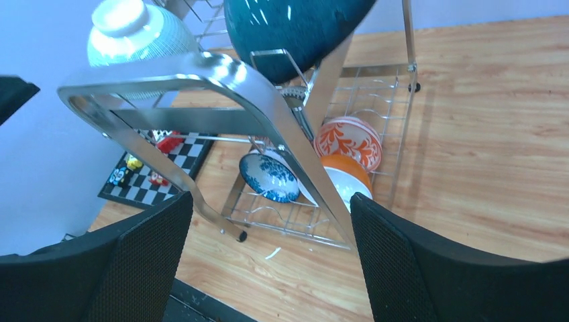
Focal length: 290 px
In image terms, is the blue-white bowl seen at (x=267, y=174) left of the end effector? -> Yes
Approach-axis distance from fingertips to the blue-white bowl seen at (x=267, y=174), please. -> 252 mm more.
